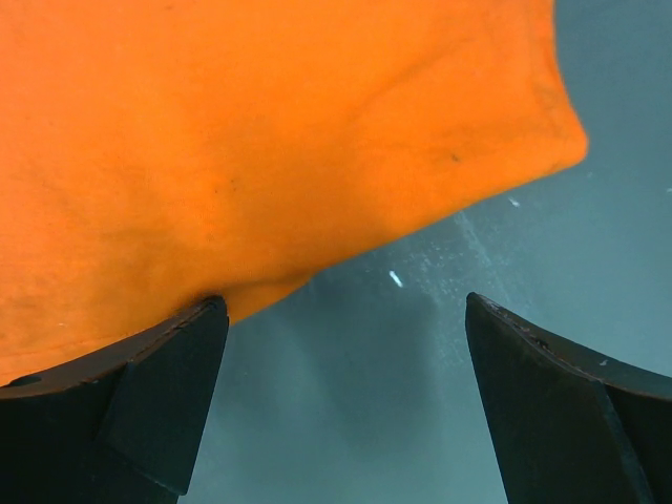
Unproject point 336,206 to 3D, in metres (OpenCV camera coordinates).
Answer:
(-0.002, -0.019, 0.168)

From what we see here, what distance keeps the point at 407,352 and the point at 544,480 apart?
82 mm

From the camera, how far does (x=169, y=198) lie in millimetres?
162

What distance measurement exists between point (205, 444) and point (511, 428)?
115 mm

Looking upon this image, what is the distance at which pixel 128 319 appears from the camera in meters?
0.16

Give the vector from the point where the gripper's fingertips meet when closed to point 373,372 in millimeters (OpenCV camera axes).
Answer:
(12, 30, 18)

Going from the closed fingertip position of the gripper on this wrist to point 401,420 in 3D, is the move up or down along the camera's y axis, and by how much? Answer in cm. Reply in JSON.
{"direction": "down", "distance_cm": 5.0}

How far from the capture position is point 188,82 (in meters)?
0.17

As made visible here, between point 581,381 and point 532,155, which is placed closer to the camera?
point 581,381

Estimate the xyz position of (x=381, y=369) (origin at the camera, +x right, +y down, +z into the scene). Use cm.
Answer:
(1.6, 4.8, 16.8)

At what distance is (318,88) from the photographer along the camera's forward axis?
0.559 feet

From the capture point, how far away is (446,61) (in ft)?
0.57

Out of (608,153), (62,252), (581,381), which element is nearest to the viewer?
(581,381)

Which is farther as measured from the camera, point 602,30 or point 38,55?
point 602,30

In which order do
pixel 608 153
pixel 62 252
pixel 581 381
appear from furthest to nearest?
pixel 608 153 → pixel 62 252 → pixel 581 381

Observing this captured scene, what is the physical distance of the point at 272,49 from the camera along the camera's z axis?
0.17 m

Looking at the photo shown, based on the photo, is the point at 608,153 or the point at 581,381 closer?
the point at 581,381

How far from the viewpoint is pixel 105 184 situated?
0.526ft

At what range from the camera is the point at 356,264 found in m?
0.17

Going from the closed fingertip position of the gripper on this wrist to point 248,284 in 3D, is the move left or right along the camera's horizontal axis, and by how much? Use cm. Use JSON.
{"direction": "left", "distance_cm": 3.8}

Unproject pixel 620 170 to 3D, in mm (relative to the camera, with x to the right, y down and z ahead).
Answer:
(125, -37, 183)

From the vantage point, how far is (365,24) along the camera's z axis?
17.4 cm

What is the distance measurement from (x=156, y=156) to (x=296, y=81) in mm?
65

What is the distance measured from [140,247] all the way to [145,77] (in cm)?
6.9

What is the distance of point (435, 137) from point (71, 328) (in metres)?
0.16

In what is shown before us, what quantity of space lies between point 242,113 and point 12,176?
92mm

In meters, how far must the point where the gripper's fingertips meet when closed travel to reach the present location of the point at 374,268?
0.03
